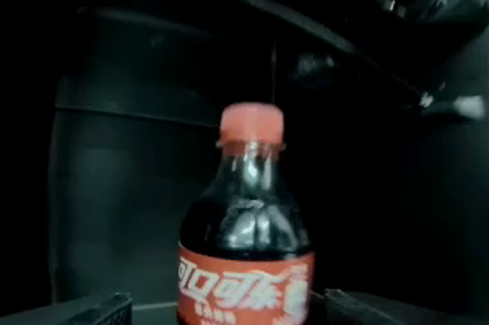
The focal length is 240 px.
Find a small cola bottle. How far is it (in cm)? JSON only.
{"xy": [246, 275], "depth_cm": 7.8}
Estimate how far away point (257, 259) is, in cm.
7.9
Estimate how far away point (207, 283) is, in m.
0.08
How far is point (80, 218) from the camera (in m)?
0.20
